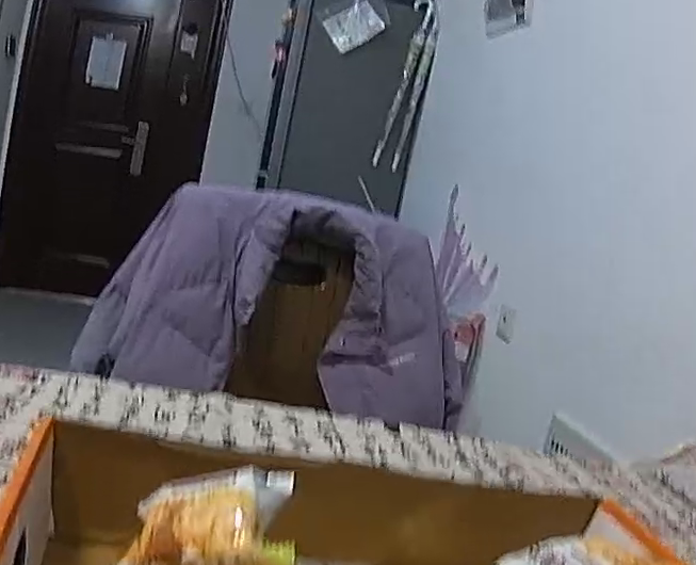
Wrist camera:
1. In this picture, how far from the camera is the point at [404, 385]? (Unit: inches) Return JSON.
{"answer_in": 49.8}
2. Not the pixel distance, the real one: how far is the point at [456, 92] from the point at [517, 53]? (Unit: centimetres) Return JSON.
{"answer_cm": 48.3}
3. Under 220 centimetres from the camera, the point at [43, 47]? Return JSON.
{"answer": false}
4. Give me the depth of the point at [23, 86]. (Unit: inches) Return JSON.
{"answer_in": 171.7}
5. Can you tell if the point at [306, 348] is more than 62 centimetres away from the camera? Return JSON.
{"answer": true}
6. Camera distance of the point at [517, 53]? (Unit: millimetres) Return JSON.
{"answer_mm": 2284}
